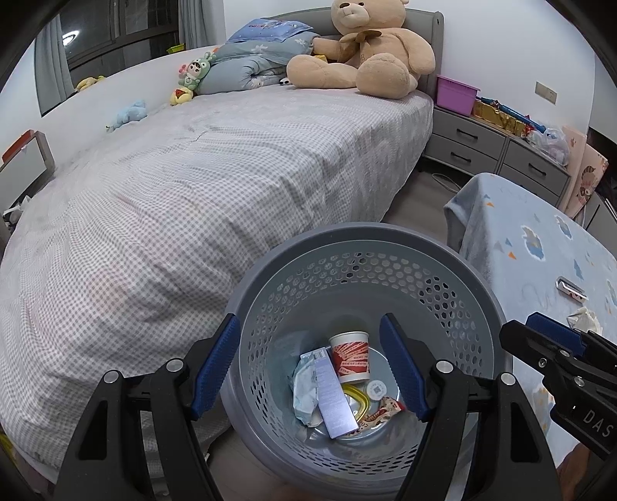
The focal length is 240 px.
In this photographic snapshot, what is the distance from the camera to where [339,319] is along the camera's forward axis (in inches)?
14.23

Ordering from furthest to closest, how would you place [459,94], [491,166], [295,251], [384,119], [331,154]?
1. [491,166]
2. [459,94]
3. [384,119]
4. [331,154]
5. [295,251]

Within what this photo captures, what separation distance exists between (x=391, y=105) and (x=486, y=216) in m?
0.53

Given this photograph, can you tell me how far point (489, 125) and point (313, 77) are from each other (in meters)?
0.99

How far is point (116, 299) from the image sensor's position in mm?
165

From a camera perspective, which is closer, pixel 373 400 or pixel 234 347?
pixel 234 347

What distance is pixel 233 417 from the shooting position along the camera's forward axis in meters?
0.13

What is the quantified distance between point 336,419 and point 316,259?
0.23 metres

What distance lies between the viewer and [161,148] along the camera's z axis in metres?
0.38

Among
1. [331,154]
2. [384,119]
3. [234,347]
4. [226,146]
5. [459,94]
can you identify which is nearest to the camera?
[234,347]

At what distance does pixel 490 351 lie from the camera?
0.17 metres

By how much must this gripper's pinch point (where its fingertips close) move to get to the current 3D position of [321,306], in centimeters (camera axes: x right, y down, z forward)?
(1.7, 2.4, 19.3)

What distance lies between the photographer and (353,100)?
609 millimetres

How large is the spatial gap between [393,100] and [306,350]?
0.88 meters

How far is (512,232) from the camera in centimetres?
28.6

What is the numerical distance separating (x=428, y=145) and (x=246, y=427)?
1.48 metres

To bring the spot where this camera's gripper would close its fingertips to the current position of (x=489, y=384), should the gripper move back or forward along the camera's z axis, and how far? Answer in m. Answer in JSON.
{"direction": "back", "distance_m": 0.068}

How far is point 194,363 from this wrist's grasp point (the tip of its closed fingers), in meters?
0.07

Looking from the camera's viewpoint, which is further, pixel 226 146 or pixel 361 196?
pixel 361 196

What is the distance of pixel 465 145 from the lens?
0.99 meters

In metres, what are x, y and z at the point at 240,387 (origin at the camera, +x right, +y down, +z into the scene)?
(-0.053, 0.095, 0.157)

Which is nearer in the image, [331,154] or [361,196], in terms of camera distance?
[331,154]

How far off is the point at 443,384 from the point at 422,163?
158.2 cm

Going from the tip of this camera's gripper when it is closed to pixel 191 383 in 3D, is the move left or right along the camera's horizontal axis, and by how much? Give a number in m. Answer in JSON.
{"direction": "left", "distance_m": 0.040}

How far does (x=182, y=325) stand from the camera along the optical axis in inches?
8.84

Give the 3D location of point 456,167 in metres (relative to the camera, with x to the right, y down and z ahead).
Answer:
(0.858, -0.566, 1.120)

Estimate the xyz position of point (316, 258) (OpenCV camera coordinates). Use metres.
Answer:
(0.007, -0.006, 0.264)
